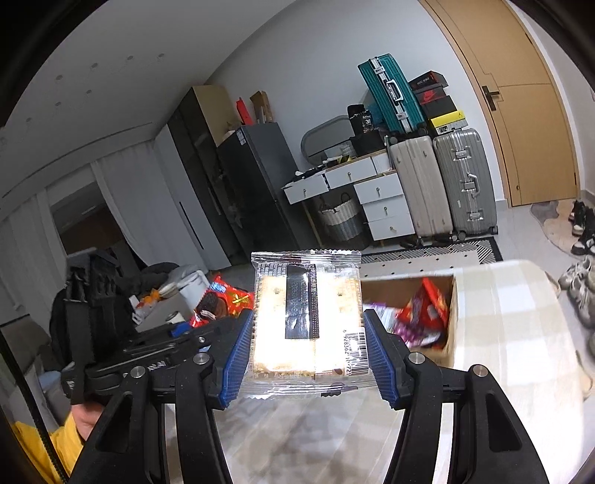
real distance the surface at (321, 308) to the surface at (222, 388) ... 68 mm
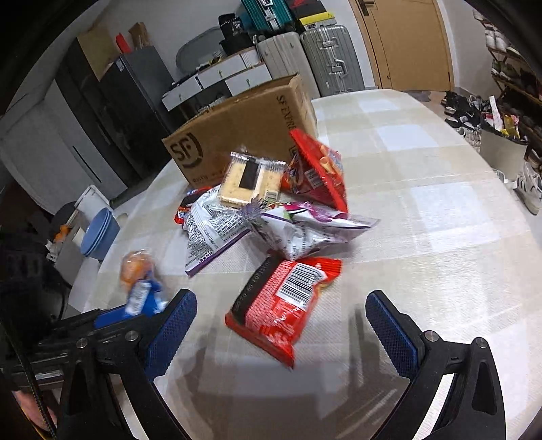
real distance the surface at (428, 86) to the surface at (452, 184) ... 2262 mm
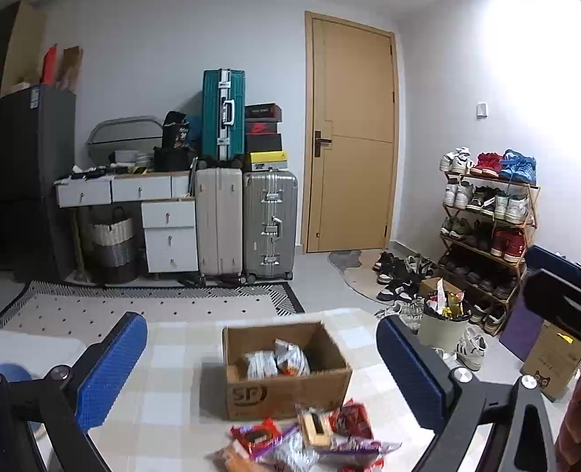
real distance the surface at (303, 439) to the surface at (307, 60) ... 2504 mm
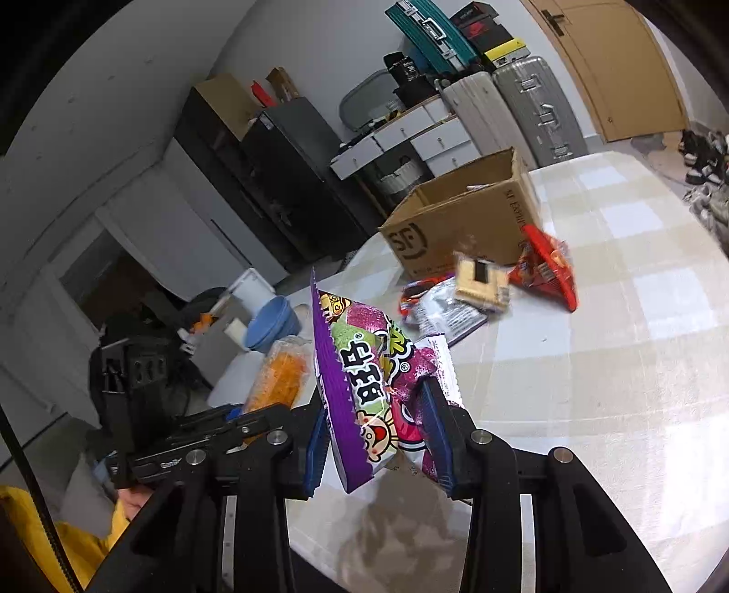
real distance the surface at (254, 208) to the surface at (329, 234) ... 937 mm
